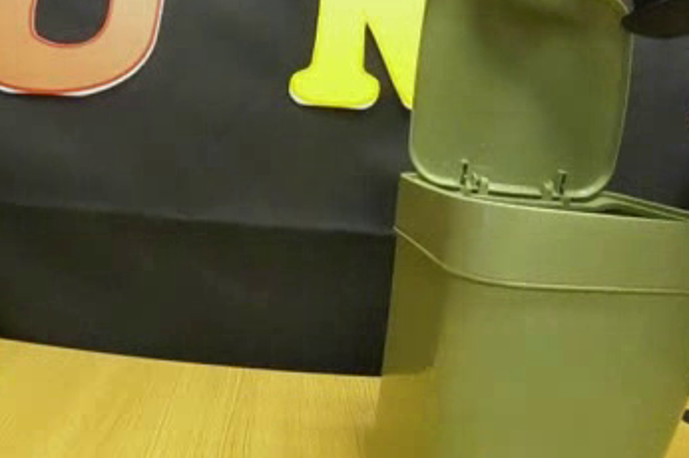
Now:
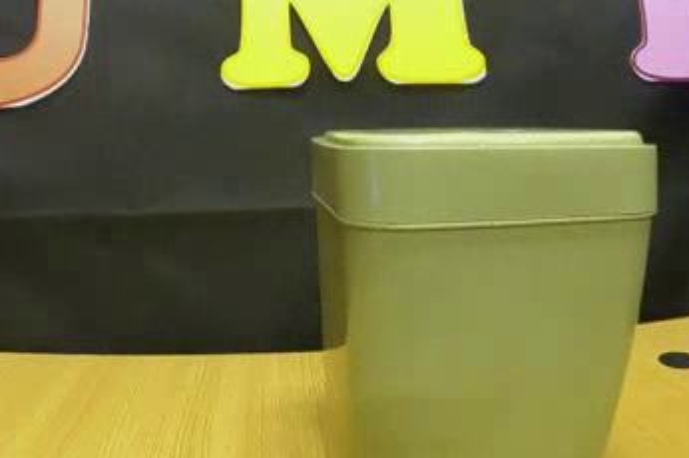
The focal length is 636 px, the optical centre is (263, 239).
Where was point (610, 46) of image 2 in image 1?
[672, 104]
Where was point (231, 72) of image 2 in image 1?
[300, 87]
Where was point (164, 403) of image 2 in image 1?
[197, 414]
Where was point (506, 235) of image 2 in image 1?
[594, 299]
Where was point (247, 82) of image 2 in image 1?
[314, 99]
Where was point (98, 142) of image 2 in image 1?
[157, 142]
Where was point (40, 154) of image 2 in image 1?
[95, 146]
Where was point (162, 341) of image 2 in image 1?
[194, 348]
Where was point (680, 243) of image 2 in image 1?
out of view
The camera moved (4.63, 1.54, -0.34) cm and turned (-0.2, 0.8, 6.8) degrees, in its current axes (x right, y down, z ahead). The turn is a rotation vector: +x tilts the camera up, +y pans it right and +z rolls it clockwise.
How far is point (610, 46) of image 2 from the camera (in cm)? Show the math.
Match in image 1: (672, 104)
Lens distortion: too large to triangulate
Depth by eye ≈ 70.7 cm
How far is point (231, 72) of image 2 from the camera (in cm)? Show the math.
Match in image 1: (300, 87)
Lens distortion: too large to triangulate
Depth by eye ≈ 71.6 cm
